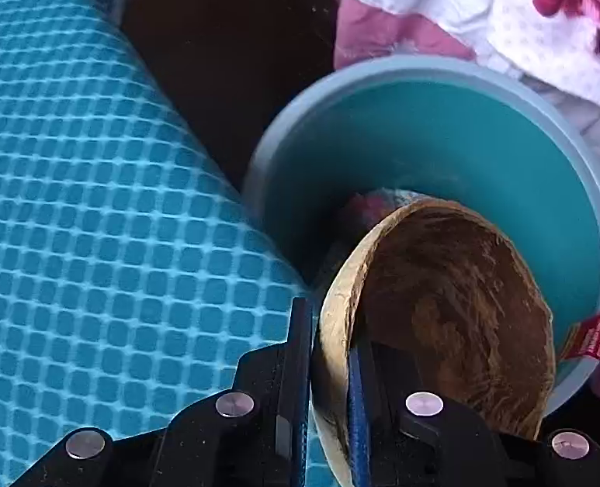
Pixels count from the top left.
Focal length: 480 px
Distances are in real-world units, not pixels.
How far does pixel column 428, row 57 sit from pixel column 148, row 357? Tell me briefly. My estimate is 243 mm.
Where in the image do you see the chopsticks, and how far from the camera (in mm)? This photo doesn't show any chopsticks.
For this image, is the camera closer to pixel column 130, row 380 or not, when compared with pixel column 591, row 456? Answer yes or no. No.
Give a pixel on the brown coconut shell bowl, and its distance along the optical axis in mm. column 453, row 304, 148 mm
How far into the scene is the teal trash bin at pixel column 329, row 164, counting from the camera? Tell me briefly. About 336 mm.
